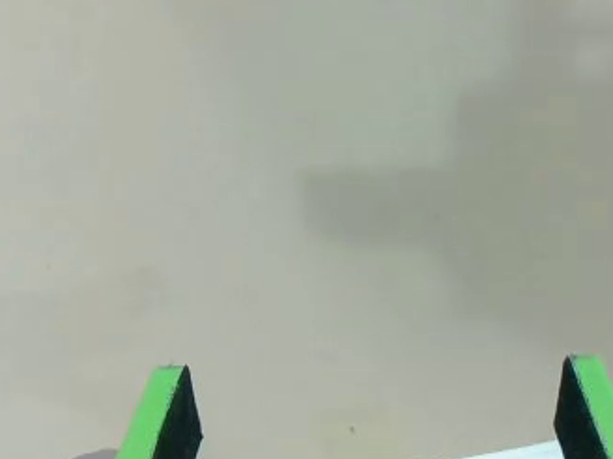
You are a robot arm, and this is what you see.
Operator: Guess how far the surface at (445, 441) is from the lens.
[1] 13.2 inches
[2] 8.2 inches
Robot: 1
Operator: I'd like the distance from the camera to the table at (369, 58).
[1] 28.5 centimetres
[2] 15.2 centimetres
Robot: 1
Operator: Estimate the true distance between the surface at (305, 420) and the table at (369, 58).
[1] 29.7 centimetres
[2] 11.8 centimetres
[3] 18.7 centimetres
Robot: 3
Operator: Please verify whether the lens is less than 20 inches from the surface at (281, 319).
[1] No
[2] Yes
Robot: 2
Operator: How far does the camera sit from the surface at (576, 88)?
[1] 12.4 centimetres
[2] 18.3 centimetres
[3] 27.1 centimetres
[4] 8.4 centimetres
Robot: 3
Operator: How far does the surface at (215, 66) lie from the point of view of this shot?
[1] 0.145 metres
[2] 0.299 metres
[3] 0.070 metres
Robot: 2
